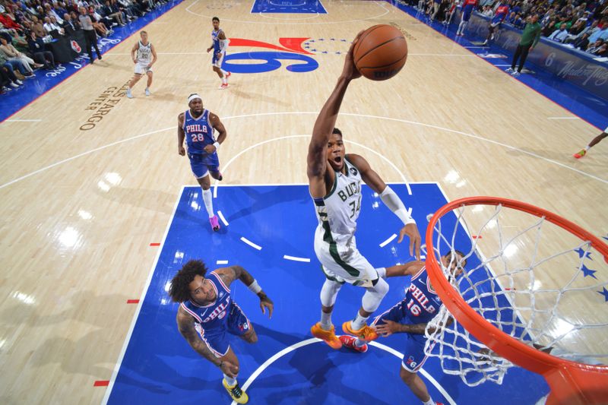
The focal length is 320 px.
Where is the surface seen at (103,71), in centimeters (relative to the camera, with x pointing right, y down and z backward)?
(-668, -439, -1056)

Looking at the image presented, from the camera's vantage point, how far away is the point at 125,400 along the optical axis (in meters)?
3.21

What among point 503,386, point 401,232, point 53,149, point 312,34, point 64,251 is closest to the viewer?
point 401,232

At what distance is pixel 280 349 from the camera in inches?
143

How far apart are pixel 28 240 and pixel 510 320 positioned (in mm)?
6932

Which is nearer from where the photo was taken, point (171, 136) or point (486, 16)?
point (171, 136)

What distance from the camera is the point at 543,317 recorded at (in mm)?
4047

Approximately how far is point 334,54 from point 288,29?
432 centimetres

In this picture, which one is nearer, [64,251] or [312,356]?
[312,356]

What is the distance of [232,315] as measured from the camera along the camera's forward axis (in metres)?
3.14

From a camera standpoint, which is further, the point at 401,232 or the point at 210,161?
the point at 210,161

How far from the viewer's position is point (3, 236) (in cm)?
491

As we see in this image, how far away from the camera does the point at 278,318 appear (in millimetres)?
3938

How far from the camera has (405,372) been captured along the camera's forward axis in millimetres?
2980

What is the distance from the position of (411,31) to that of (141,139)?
46.9 feet

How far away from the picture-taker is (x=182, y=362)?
351 centimetres

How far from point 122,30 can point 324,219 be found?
17.1 m

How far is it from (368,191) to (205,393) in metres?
3.99

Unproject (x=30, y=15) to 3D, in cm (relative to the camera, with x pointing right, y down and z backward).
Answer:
(-1016, -693, -1174)

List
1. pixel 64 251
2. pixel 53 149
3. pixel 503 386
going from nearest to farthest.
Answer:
pixel 503 386
pixel 64 251
pixel 53 149

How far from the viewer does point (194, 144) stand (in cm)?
457

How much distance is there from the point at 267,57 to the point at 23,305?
10.8 m

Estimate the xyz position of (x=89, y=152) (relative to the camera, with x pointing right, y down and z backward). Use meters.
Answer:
(-4.58, -1.07, -6.75)
